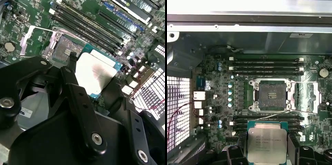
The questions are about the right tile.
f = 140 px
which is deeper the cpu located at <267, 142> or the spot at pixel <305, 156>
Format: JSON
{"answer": "cpu located at <267, 142>"}
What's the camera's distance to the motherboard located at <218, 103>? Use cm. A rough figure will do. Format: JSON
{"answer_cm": 30}
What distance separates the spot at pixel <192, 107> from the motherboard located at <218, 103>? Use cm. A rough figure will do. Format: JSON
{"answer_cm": 5}
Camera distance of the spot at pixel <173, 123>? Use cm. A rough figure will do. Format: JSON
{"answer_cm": 22}
